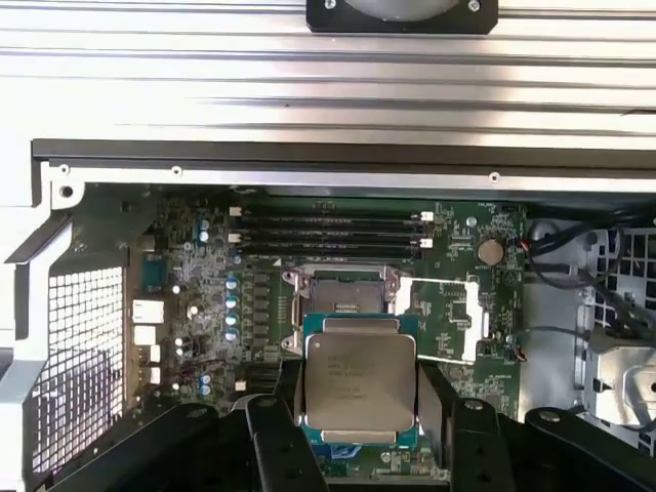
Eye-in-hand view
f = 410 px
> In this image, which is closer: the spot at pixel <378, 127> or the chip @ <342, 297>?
spot at pixel <378, 127>
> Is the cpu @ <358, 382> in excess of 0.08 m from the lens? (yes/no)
yes
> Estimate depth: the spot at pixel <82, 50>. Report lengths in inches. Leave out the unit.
6.9
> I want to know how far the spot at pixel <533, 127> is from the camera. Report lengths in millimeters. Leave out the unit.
177
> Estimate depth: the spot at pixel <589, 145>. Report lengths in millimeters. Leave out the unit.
176
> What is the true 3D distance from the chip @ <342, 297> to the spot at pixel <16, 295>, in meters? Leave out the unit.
0.210
